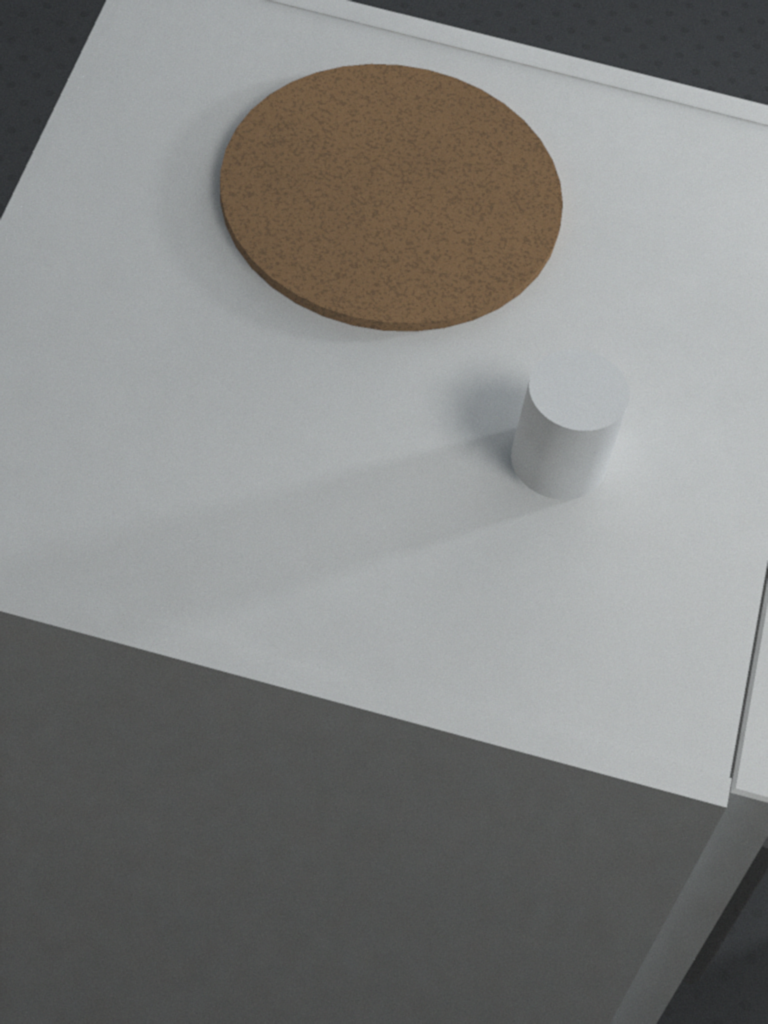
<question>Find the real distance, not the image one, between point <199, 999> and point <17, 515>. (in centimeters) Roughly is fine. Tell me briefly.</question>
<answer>~25 centimetres</answer>
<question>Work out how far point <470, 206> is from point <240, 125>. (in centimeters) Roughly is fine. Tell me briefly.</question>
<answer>Around 7 centimetres.</answer>
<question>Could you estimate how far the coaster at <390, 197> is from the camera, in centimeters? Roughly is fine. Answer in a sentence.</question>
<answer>The depth is 61 centimetres.</answer>
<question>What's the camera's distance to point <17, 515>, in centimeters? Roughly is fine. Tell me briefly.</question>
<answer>Roughly 54 centimetres.</answer>
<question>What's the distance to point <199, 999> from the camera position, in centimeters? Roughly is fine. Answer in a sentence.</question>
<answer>Its depth is about 72 centimetres.</answer>
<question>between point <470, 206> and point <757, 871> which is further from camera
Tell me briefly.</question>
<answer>point <757, 871></answer>
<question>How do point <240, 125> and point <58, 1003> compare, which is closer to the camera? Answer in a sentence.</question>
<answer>Point <240, 125> is the nearer one.</answer>
